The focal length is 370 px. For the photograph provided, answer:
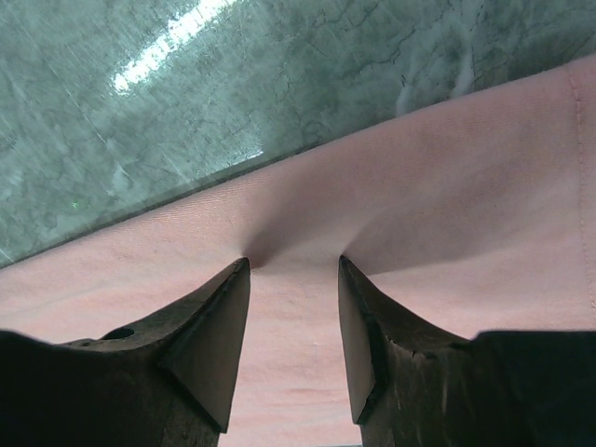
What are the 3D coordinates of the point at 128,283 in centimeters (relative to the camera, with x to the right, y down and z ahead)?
(-8.7, 3.0, 17.8)

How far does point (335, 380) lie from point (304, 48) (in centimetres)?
18.1

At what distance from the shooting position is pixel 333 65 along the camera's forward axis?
0.329 feet

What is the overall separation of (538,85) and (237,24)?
3.17 inches

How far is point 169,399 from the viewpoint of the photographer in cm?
6.6

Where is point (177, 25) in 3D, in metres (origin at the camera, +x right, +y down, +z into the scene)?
(-0.035, -0.054, 0.100)

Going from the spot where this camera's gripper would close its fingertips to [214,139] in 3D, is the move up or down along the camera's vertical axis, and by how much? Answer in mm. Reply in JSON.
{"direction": "up", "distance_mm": 46}

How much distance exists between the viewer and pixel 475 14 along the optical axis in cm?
8.7

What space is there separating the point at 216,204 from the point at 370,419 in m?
0.092

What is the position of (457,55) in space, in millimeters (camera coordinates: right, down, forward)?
(39, -43, 94)

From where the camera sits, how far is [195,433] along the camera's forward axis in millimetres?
82

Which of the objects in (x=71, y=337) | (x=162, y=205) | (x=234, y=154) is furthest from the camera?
(x=71, y=337)

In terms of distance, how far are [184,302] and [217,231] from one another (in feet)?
0.173

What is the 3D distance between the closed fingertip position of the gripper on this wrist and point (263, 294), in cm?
2.9

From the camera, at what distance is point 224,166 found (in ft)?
0.419

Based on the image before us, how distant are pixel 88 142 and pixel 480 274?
153 mm

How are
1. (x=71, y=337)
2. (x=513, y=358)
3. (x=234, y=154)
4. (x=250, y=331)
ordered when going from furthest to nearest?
(x=71, y=337) → (x=250, y=331) → (x=234, y=154) → (x=513, y=358)

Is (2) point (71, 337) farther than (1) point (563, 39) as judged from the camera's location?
Yes

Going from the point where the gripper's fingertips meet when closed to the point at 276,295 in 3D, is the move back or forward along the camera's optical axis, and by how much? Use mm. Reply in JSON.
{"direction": "forward", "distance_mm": 19}

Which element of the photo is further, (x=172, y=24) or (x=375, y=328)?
(x=172, y=24)

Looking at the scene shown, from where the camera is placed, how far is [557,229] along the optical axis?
0.398 ft

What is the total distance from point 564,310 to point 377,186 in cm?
9.5

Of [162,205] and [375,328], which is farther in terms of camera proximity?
[162,205]

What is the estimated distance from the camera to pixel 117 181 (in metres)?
0.140

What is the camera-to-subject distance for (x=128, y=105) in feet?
0.388

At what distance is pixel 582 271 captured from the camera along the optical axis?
5.14 inches

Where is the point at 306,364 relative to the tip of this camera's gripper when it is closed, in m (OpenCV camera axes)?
(0.006, 0.062, 0.056)
